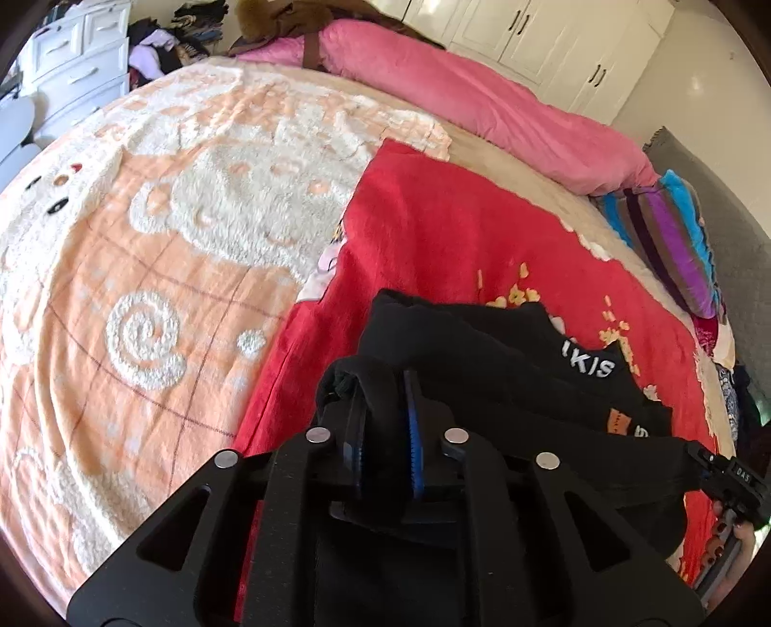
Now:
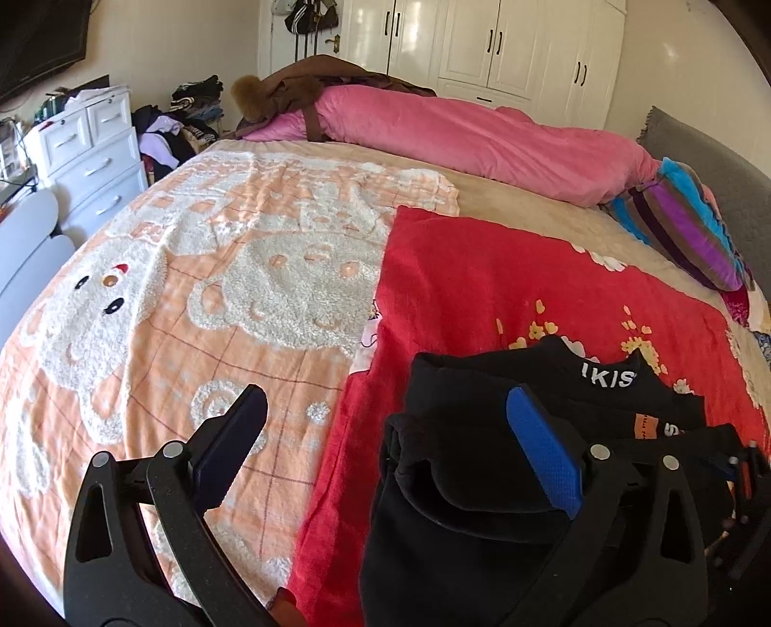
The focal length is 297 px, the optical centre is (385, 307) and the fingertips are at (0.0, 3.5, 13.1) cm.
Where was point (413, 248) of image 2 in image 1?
[396, 175]
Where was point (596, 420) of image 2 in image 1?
[575, 404]
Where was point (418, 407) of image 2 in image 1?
[378, 352]
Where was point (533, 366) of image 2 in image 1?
[514, 329]
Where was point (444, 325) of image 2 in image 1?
[418, 262]
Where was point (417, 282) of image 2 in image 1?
[395, 209]
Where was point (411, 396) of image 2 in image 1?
[368, 339]
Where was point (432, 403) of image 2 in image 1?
[395, 348]
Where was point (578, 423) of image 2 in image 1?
[558, 402]
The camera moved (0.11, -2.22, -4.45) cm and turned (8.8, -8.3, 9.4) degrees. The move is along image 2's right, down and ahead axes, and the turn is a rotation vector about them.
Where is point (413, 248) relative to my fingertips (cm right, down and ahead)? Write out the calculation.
In image 1: (396, 175)
Lens distortion: too large to triangulate
Depth by eye ≈ 32.4 cm
Right of the camera = (x − centre x) × depth ÷ focal length = (413 − 385) × 32.4 ÷ 297 = 3.1 cm
Down from the camera = (y − centre y) × depth ÷ focal length = (248 − 307) × 32.4 ÷ 297 = -6.4 cm
Offset = (right, down, depth) − fingertips = (3.1, -6.4, 32.4) − (0.0, 3.5, 13.1) = (3.1, -9.9, 19.3) cm
Between the fingers? no
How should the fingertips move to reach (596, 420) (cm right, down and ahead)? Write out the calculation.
In image 1: (575, 404)
Lens distortion: too large to triangulate
Depth by eye ≈ 19.1 cm
Right of the camera ≈ 18.0 cm
Down from the camera ≈ 9.6 cm
Offset = (right, down, depth) − fingertips = (18.0, 9.6, 19.1) − (0.0, 3.5, 13.1) = (18.0, 6.1, 6.0) cm
Between the fingers? no
